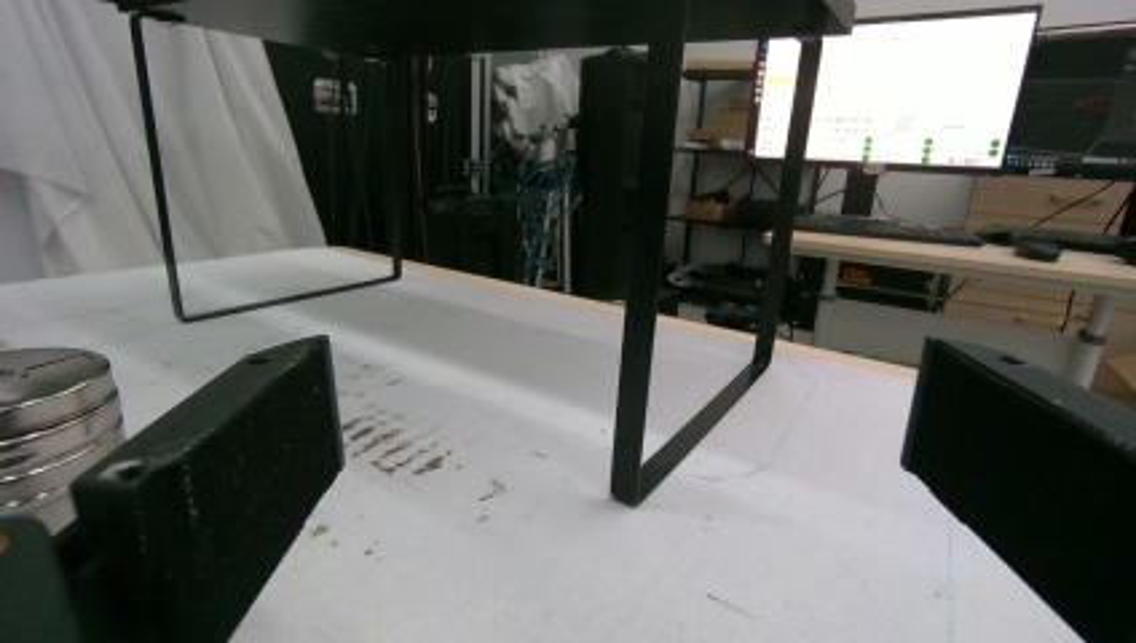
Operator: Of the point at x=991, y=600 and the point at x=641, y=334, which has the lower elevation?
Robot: the point at x=991, y=600
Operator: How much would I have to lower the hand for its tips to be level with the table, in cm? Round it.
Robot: about 10 cm
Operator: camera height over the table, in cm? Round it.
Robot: about 13 cm
